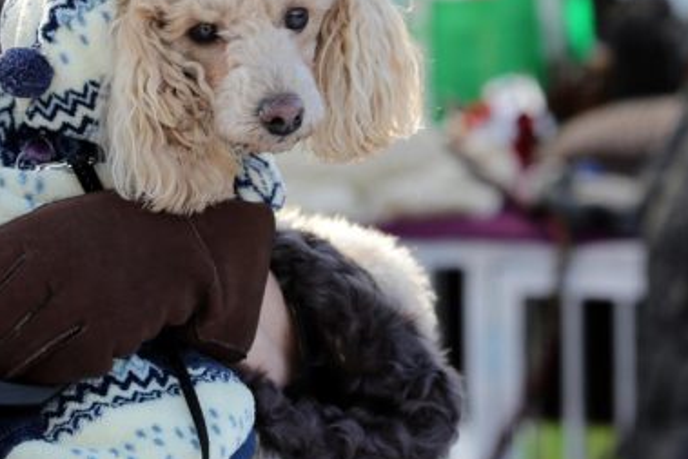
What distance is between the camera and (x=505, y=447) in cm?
811

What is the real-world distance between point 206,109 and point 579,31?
7463mm

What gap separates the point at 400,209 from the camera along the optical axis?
8.45 meters

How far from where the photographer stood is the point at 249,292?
3.76m

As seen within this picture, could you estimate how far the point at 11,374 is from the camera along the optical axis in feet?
11.5

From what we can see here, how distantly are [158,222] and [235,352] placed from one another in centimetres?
20

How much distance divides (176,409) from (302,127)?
273 millimetres

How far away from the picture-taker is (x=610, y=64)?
10183 mm

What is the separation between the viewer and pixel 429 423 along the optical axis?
420cm

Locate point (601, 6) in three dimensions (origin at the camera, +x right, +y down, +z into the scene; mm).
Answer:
(765, -663, 12352)

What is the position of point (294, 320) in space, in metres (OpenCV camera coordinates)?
(-0.05, 0.09, 4.18)

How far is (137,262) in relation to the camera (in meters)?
3.58

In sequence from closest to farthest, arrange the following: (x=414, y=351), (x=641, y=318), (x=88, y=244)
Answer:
(x=88, y=244) → (x=414, y=351) → (x=641, y=318)

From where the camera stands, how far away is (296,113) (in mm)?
3540

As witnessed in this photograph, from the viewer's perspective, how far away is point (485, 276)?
849 cm

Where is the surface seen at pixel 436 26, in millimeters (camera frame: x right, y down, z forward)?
(232, -508, 10385)

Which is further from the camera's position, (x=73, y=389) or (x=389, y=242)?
(x=389, y=242)

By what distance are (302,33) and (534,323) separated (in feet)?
16.8

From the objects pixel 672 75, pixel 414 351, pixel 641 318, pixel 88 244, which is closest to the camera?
pixel 88 244

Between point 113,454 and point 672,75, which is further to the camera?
point 672,75

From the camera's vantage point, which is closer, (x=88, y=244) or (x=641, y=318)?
(x=88, y=244)

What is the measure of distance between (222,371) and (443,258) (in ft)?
15.6

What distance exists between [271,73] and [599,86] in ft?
21.9
